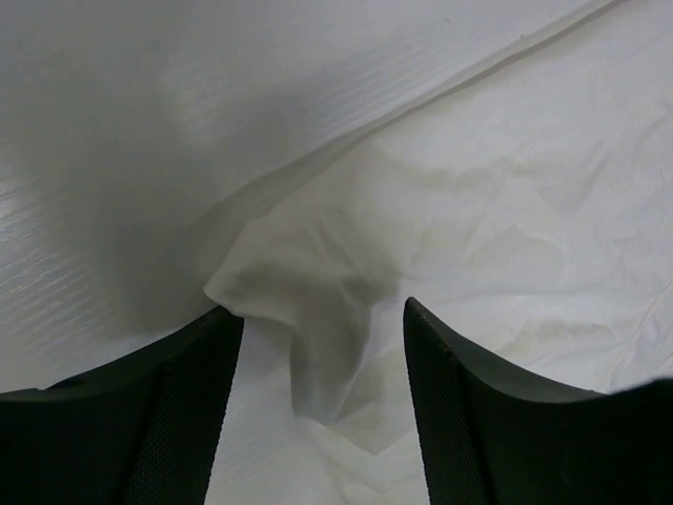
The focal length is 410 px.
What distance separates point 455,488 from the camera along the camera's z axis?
84mm

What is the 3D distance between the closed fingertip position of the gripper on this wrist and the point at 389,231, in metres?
0.040

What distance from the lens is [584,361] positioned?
287 millimetres

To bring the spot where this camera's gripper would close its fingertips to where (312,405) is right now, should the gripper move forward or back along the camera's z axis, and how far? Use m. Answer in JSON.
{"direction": "forward", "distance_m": 0.034}

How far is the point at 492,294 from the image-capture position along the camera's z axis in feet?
0.681

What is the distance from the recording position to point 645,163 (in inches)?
8.91

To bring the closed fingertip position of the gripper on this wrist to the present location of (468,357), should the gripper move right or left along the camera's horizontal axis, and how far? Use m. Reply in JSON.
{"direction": "right", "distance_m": 0.035}

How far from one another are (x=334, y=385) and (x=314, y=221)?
0.077 m

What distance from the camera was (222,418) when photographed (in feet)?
0.415

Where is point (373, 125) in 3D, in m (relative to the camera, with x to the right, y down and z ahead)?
(0.013, -0.046, 0.145)

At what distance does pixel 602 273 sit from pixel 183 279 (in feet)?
0.788

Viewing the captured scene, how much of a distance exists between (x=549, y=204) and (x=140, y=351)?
19.0cm

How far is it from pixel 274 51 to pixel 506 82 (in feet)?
0.314

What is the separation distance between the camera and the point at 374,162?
0.150 meters

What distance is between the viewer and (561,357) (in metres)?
0.268

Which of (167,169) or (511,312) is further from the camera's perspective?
(511,312)

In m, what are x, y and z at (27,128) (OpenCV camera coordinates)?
(-0.078, -0.032, 0.103)

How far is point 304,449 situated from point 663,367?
0.357 meters

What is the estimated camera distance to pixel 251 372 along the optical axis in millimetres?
165

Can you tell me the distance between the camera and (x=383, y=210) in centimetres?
15.9

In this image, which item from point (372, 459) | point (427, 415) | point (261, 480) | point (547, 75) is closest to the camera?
point (427, 415)

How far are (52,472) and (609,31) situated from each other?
23.5 cm

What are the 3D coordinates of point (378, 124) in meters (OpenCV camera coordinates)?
(0.015, -0.046, 0.145)

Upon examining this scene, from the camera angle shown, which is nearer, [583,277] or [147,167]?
[147,167]

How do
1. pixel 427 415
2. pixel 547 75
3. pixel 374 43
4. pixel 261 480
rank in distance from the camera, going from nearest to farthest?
pixel 427 415, pixel 374 43, pixel 547 75, pixel 261 480

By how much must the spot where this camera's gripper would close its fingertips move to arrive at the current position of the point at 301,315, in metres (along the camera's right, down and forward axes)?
(-0.008, 0.006, 0.011)

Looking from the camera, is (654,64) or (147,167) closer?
(147,167)
